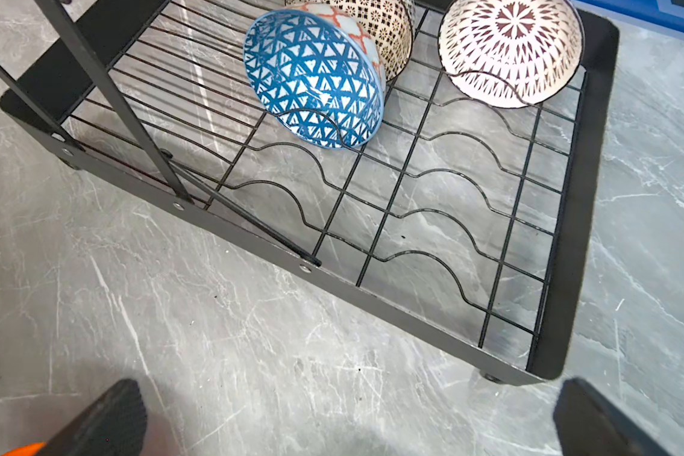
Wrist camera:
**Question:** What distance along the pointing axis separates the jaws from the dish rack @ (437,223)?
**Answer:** approx. 21 centimetres

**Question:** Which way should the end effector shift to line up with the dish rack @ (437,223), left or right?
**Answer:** right

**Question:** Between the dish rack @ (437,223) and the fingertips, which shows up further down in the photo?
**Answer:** the fingertips

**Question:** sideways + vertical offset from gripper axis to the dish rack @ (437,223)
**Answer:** right by 6 centimetres, down by 9 centimetres

